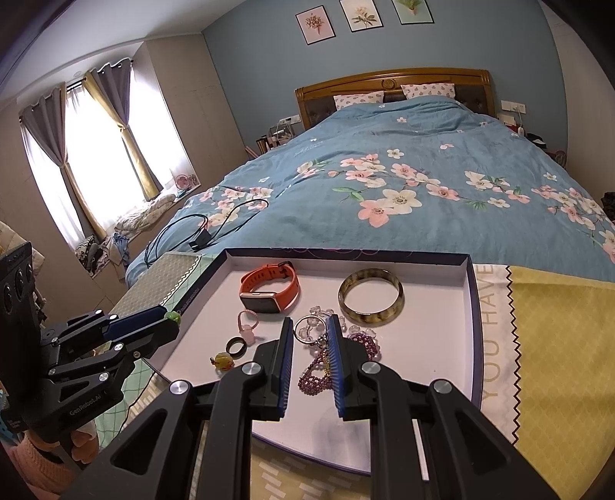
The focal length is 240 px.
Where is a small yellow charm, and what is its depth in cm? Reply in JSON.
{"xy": [223, 362], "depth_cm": 19.3}
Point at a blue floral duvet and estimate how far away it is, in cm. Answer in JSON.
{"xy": [426, 174], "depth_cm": 58.7}
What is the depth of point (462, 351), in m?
0.148
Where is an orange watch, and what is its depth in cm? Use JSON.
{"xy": [268, 302], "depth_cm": 22.6}
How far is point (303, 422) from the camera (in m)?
0.146
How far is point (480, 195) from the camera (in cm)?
45.0
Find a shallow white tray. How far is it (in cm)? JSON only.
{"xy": [434, 339], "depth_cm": 16.6}
